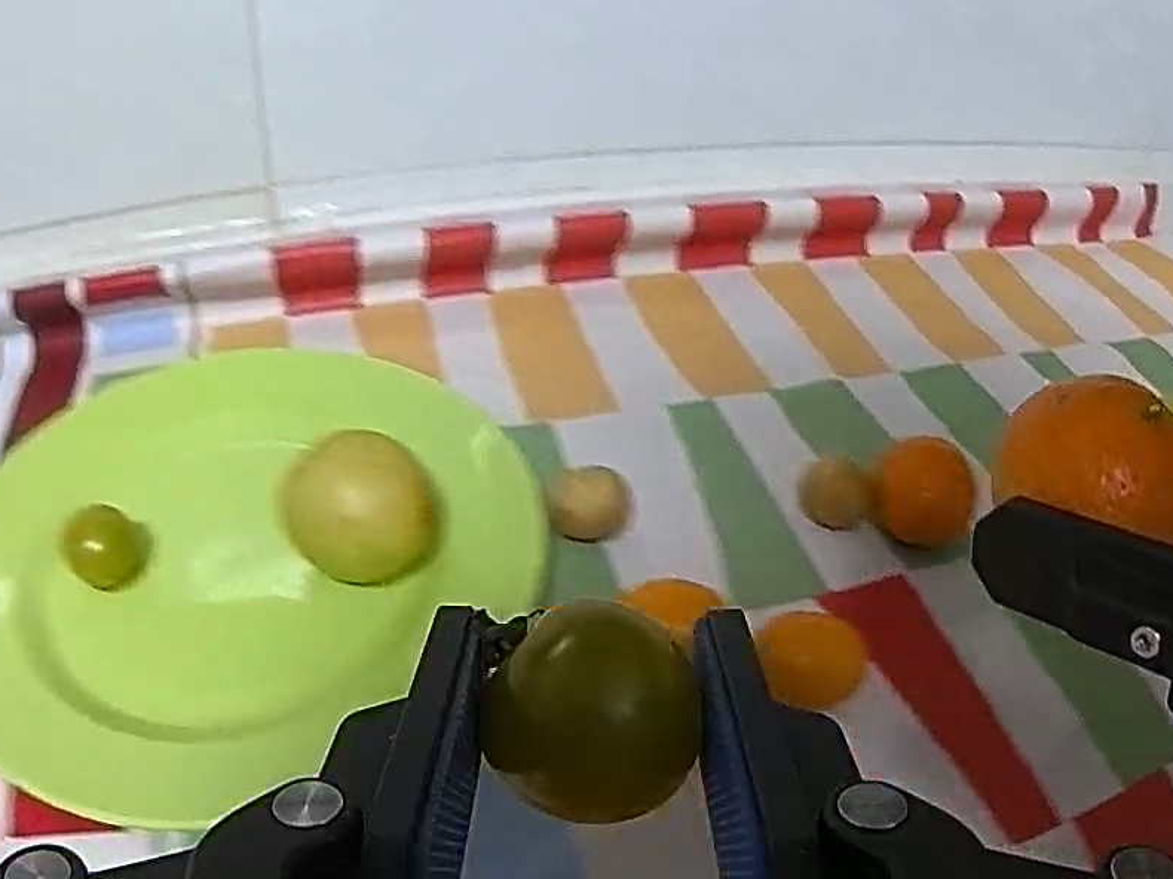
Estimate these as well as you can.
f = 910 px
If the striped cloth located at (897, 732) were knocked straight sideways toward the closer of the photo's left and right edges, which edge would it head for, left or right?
right

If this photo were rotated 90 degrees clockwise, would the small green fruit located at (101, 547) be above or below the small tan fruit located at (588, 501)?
above

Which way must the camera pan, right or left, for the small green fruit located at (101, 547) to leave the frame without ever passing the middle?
right

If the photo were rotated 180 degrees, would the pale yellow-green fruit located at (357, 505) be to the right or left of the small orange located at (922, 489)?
right

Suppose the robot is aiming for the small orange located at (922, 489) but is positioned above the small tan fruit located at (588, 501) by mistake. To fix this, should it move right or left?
right

